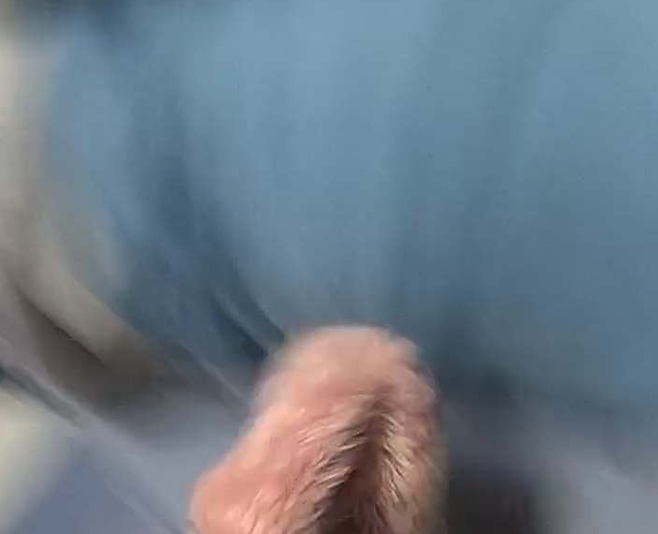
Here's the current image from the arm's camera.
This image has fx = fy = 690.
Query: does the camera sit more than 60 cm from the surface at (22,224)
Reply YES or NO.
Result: NO
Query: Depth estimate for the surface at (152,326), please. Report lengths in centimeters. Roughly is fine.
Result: Somewhere near 26 cm.
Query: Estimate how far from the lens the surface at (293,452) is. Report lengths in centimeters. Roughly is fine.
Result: That's 13 cm.
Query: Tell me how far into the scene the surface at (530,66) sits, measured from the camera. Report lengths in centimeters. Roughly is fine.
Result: Maybe 16 cm.
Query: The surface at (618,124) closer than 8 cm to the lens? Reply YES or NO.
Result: NO
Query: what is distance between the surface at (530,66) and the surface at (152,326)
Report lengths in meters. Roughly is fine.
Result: It comes to 0.17 m.
